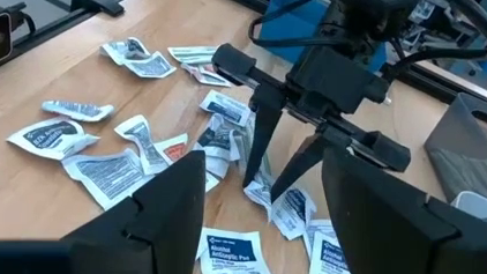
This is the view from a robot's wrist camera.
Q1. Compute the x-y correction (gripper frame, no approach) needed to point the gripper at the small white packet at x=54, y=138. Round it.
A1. 14 centimetres left; 7 centimetres down

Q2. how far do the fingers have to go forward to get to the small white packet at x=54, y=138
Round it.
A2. approximately 16 centimetres

